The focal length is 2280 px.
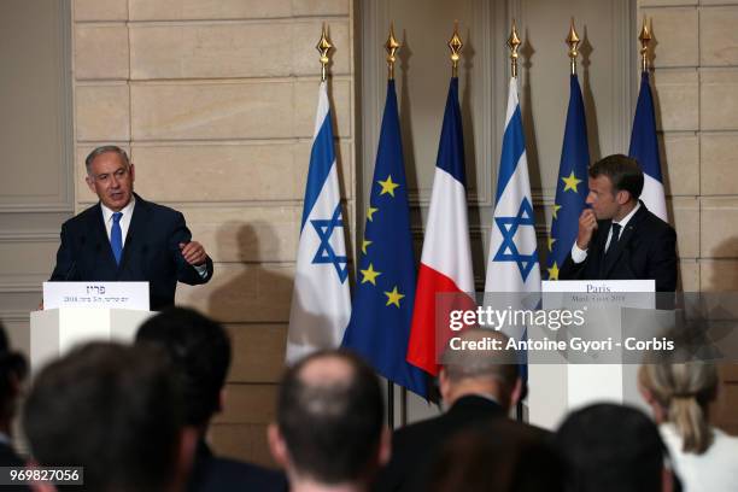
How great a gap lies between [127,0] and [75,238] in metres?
3.80

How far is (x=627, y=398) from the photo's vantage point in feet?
32.1

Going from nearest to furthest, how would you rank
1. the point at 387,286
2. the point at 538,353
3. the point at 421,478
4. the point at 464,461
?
1. the point at 464,461
2. the point at 421,478
3. the point at 538,353
4. the point at 387,286

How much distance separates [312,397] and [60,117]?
12105mm

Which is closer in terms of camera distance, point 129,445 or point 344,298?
point 129,445

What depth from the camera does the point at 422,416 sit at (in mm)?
14922

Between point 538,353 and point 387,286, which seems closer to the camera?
point 538,353

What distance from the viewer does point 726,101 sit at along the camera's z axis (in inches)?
554

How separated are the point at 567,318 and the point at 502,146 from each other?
4.24 m

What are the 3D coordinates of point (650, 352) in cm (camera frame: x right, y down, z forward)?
(122, 46, 991)

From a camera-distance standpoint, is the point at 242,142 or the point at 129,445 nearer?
the point at 129,445

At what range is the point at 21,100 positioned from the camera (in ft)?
51.5

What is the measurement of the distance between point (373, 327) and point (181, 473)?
35.6 feet

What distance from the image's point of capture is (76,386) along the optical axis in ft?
9.89

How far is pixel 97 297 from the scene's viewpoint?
987cm

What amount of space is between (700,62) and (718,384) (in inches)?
323

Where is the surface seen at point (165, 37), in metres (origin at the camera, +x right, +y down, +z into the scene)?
(-1.32, -1.36, 14.86)

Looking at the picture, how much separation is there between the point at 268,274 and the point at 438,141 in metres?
1.44

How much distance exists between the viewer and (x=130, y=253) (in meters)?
11.2

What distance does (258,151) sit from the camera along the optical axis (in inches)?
579

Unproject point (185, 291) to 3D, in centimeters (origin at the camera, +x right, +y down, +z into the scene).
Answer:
(-119, 29, 1470)

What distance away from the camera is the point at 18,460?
13.9 feet

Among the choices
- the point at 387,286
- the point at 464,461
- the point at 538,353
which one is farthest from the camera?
the point at 387,286
